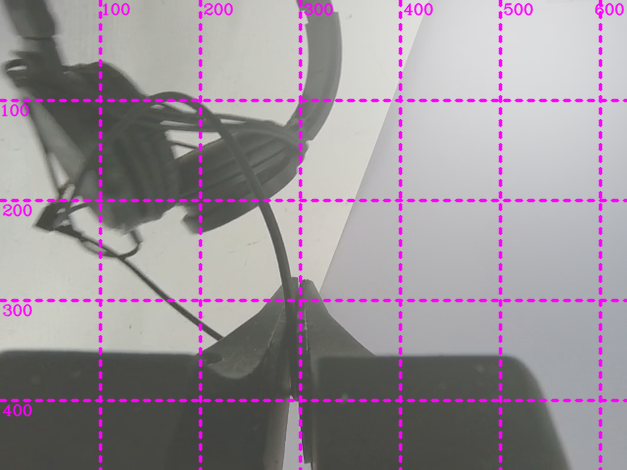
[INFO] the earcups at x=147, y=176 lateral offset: left: 6 cm
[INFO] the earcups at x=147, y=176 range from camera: 15 cm
